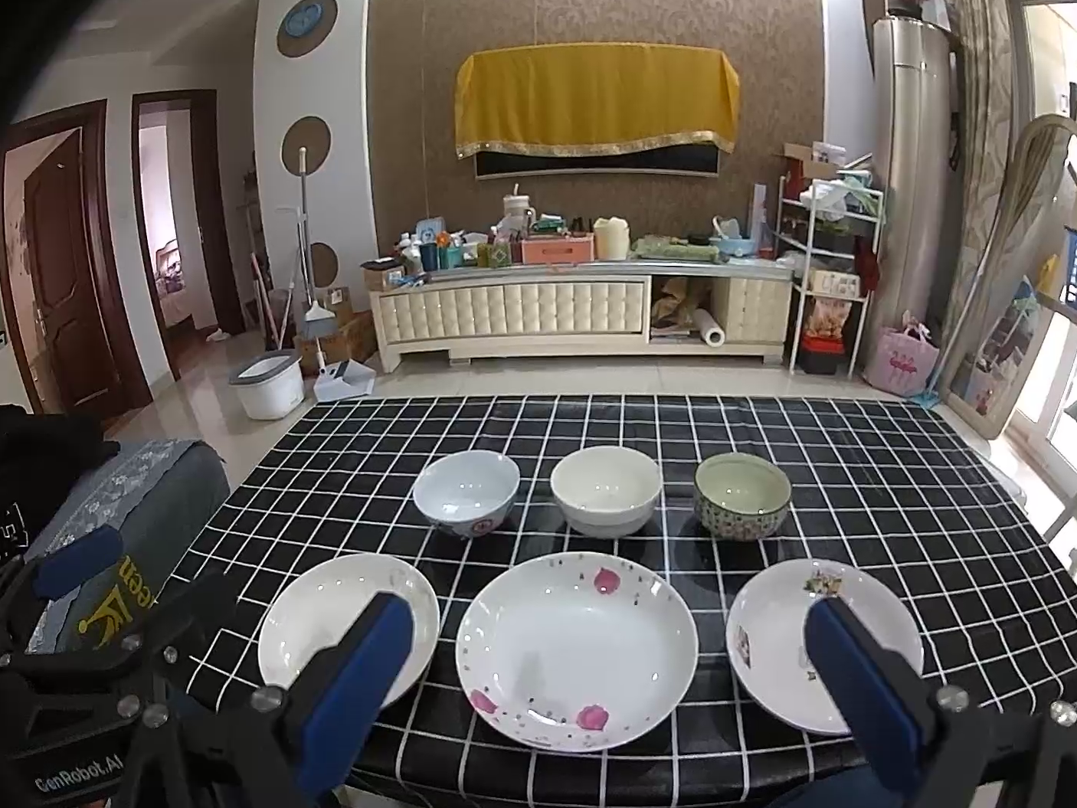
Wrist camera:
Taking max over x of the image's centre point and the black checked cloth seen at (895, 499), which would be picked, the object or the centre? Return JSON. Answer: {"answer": "the object"}
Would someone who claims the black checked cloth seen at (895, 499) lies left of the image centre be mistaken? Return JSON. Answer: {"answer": "yes"}
